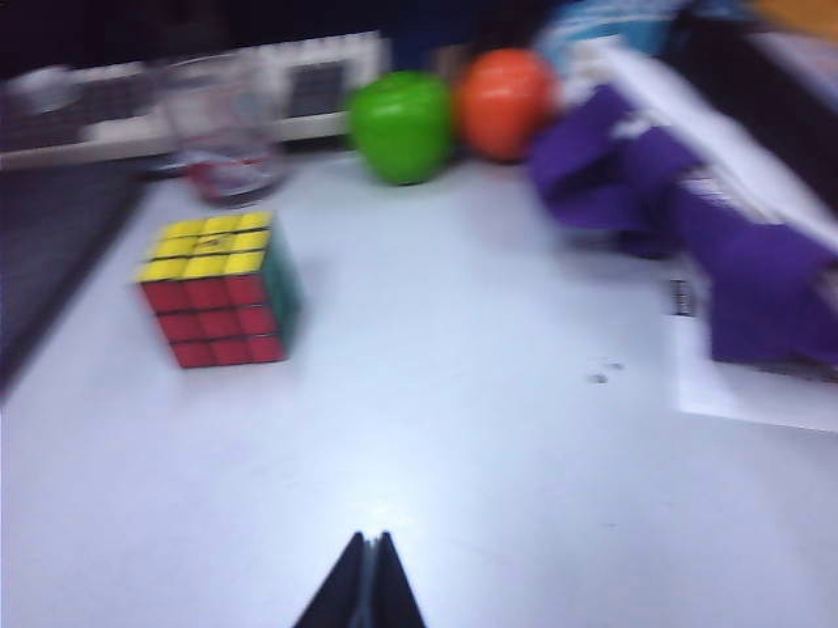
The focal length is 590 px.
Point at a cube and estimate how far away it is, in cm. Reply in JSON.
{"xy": [216, 278], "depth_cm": 27.7}
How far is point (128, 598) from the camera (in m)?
0.22
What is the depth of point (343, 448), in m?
0.26
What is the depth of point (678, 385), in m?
0.27
